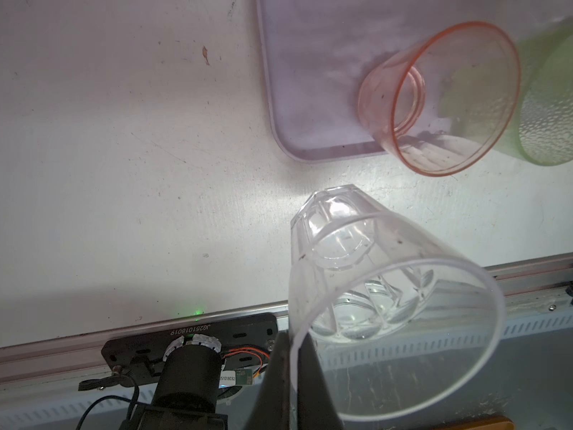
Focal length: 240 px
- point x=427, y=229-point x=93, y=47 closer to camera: Point x=93, y=47
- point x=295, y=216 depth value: 9 inches
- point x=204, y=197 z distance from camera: 9 inches
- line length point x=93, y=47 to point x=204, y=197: 5 inches
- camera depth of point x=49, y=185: 8 inches
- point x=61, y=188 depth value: 8 inches
